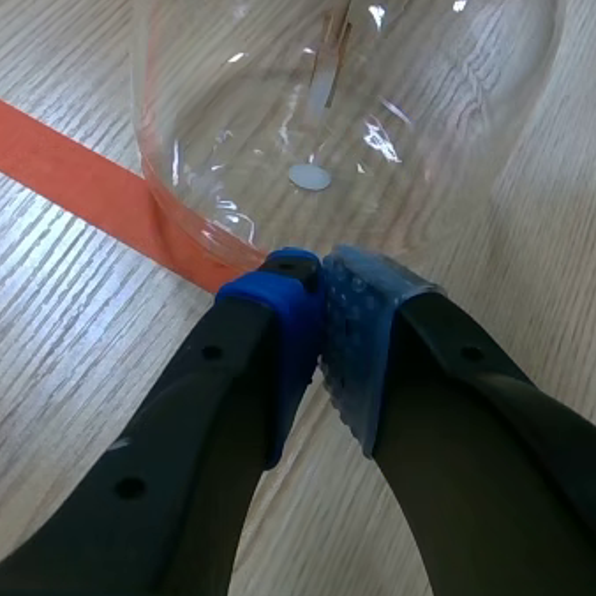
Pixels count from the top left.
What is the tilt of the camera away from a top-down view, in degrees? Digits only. 27
